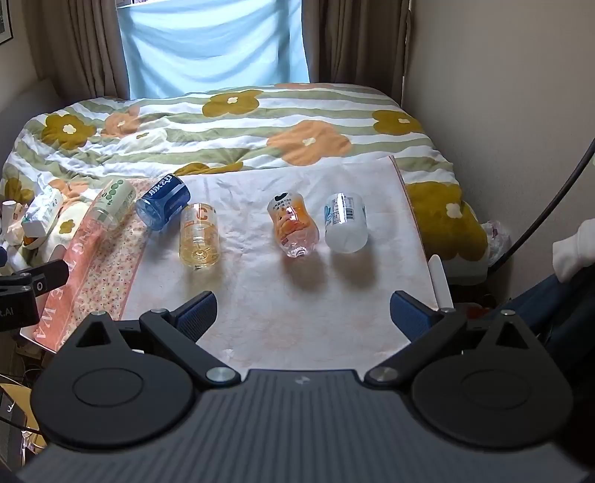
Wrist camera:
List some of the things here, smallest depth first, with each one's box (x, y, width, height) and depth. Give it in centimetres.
1. clear orange-label bottle: [179, 203, 41, 65], 35.6 cm
2. white plastic bottle: [324, 192, 44, 61], 37.3 cm
3. blue plastic bottle: [135, 174, 55, 57], 42.2 cm
4. clear plastic bag: [481, 221, 30, 45], 70.9 cm
5. floral bedspread: [0, 84, 488, 195], 95.8 cm
6. brown curtain: [302, 0, 107, 103], 120.8 cm
7. light blue cloth: [118, 0, 191, 99], 125.1 cm

